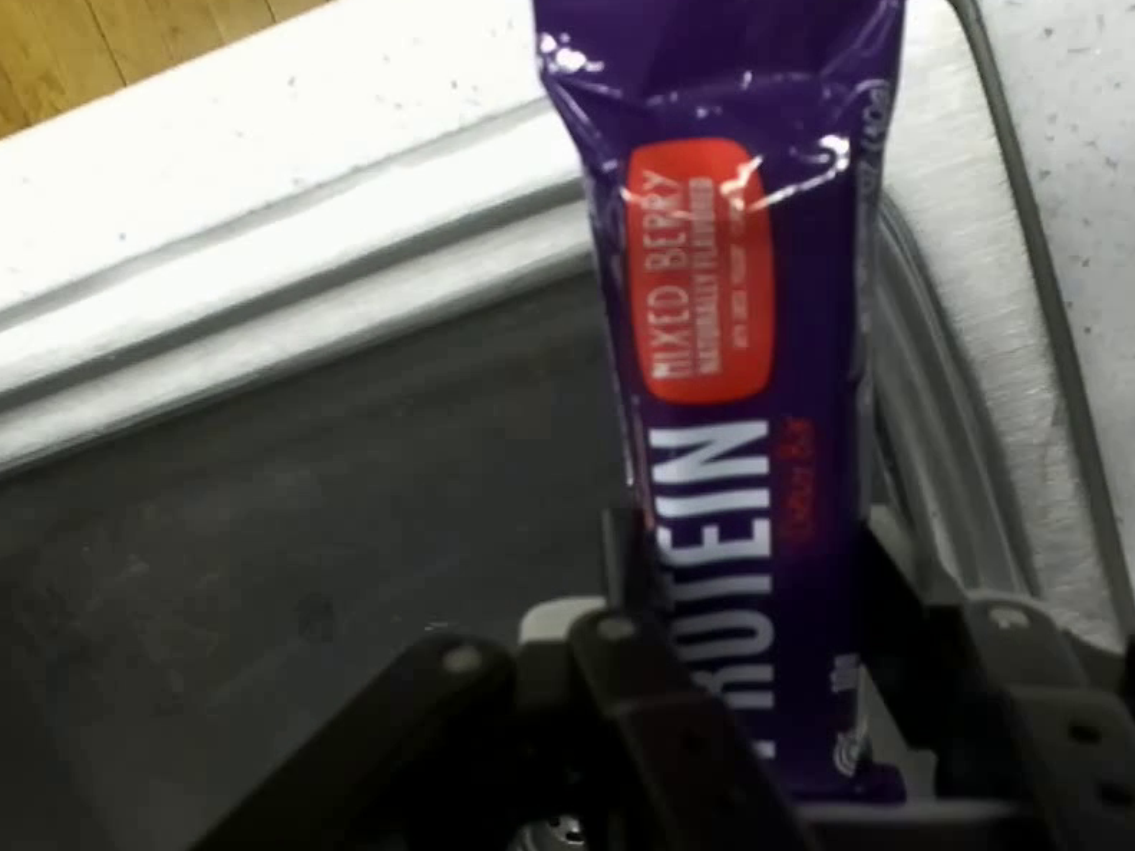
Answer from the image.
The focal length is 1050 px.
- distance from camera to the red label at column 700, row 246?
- 5.2 in, roughly.
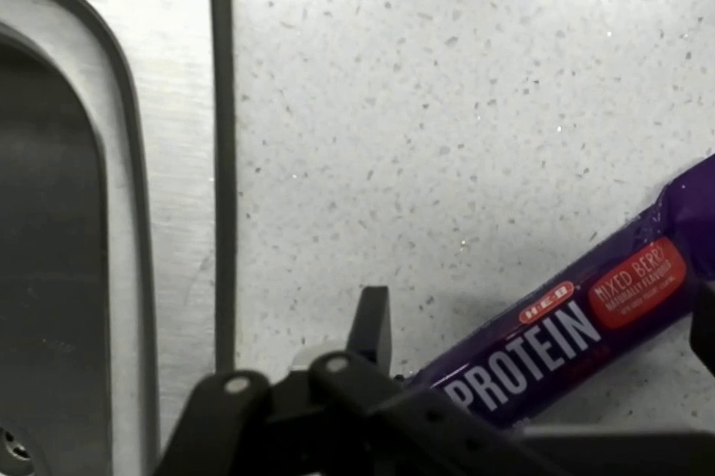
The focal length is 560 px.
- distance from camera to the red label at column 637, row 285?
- 7.5 in, roughly.
